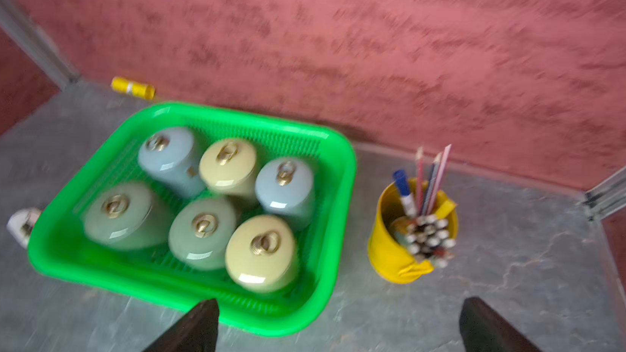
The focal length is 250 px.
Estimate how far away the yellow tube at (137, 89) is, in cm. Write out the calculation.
Physical size ~ 11.2 cm
Endpoints: (111, 82), (154, 94)
Size in the image = sqrt((154 - 111)**2 + (94 - 82)**2) = 45 px
Distance from the camera = focal length * physical size / size in the image = 250 * 11.2 / 45 = 62.2 cm
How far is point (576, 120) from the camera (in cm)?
38.4
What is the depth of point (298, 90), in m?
0.488
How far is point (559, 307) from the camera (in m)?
0.354
